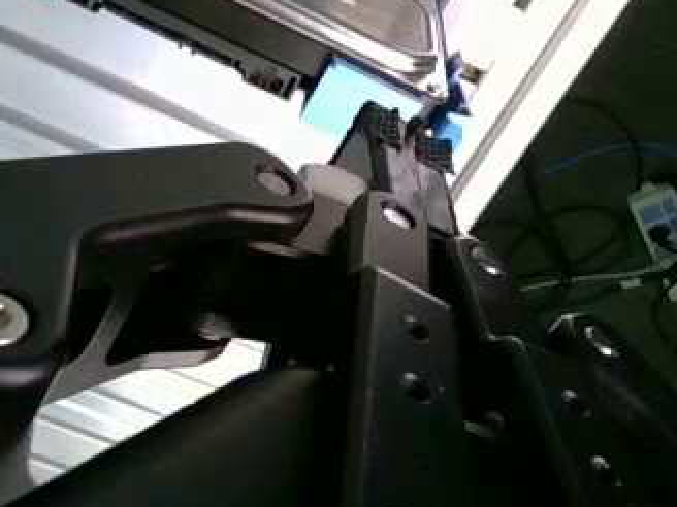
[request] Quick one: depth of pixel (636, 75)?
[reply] approximately 121 centimeters
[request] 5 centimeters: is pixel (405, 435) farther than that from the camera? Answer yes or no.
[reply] yes
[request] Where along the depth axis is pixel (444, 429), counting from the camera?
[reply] approximately 8 centimeters
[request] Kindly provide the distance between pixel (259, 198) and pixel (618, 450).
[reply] approximately 5 centimeters
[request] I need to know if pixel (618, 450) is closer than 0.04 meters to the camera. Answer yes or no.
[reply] no
